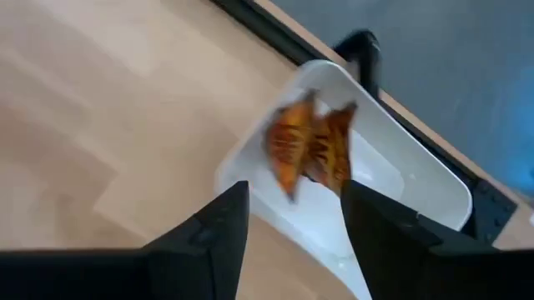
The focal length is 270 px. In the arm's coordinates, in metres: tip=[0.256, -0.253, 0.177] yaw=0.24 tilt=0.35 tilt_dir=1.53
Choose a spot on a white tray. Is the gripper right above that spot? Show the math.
White tray: pixel (395, 167)
Spot straight below the gripper: (259, 164)
Offset right in the image ≈ 0.155 m
Offset up in the image ≈ -0.005 m
Image right, in the arm's axes = (cos(yaw), sin(yaw)) = (cos(0.24), sin(0.24)) = (0.971, 0.238)
Image up, in the arm's axes = (-sin(yaw), cos(yaw)) = (-0.238, 0.971)
Move = offset right × image right + offset up × image up = 0.155 × (0.971, 0.238) + (-0.005) × (-0.238, 0.971) = (0.152, 0.032) m
New position = tip + move = (0.256, -0.253) + (0.152, 0.032) = (0.408, -0.221) m
Length of the move = √(0.152² + 0.032²) = 0.155 m
Lined up (within 0.02 m)? 0.155 ≥ 0.02, so no
